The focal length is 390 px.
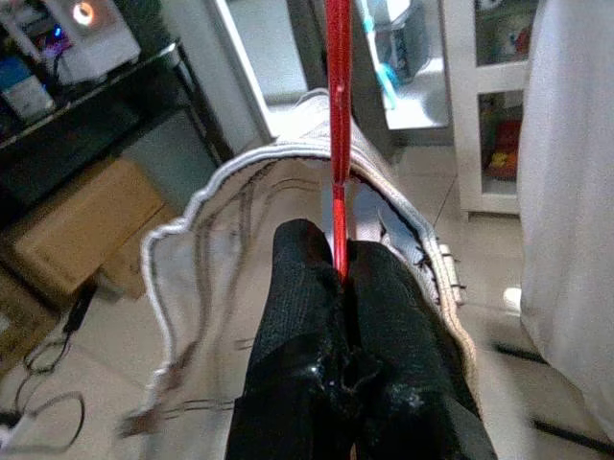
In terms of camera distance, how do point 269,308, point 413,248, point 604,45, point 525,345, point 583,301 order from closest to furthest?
1. point 269,308
2. point 413,248
3. point 604,45
4. point 583,301
5. point 525,345

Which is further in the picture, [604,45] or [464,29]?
[464,29]

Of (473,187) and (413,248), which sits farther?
(473,187)

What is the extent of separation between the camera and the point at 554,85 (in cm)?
49.4

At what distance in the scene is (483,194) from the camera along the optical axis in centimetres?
109.0

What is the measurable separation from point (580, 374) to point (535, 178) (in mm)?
381

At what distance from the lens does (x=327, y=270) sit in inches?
2.84

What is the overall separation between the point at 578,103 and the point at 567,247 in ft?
0.690

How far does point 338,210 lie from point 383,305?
0.093ft

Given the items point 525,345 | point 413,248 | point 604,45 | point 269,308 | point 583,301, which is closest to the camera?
point 269,308

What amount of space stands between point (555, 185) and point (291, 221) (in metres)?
0.573

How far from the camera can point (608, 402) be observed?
0.629 metres

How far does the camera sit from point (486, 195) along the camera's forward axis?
1.086m

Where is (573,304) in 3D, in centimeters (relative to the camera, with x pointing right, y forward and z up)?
(41.8, 60.1, -12.3)

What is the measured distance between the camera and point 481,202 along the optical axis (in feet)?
3.638

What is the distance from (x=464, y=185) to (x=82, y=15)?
127.0 centimetres

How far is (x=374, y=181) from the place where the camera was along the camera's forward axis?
0.105 meters

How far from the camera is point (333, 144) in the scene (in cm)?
8.3

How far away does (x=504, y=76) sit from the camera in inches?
34.47

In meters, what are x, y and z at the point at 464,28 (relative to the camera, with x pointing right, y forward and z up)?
(0.356, 0.861, 0.441)

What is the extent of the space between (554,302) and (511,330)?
256 mm

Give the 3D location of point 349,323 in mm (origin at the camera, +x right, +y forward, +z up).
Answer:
(7, 66, -17)

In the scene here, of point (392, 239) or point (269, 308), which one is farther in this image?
point (392, 239)
